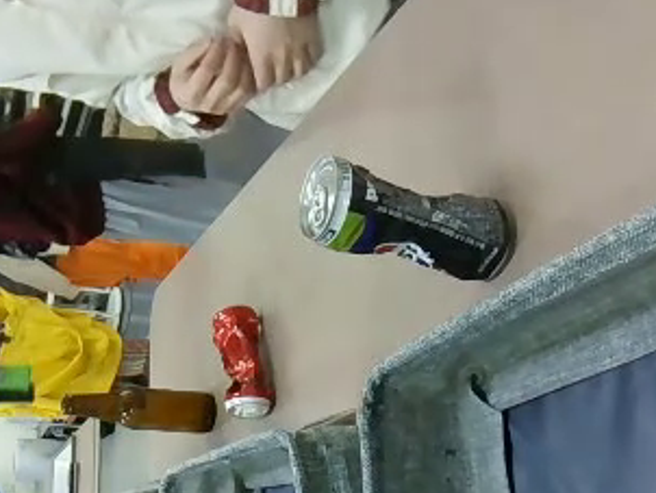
[request] Guess how far the surface at 461,203 is from the lens.
A: 24.8 cm B: 17.3 cm C: 35.4 cm D: 50.6 cm
[reply] D: 50.6 cm
[request] Estimate how far from the lens the surface at 411,83 is.
A: 65.3 cm B: 42.5 cm
[reply] A: 65.3 cm
[request] Depth reading at the surface at 92,485?
A: 72.7 cm B: 40.5 cm C: 130.6 cm D: 234.7 cm
[reply] D: 234.7 cm
[request] What's the straight distance from the surface at 200,42 over to the surface at 92,485?
A: 33.5 cm B: 107.1 cm C: 59.9 cm D: 191.4 cm
[reply] D: 191.4 cm
[request] The surface at 83,159 nearer to the lens than the surface at 259,320?
A: No B: Yes
[reply] A: No
[request] quick check: the surface at 200,42 or the surface at 437,137 closer to cam?
A: the surface at 437,137 B: the surface at 200,42
[reply] A: the surface at 437,137
[request] The surface at 437,137 and the surface at 83,159: distance?
A: 675.7 cm B: 178.7 cm C: 347.5 cm D: 1313.8 cm
[reply] B: 178.7 cm
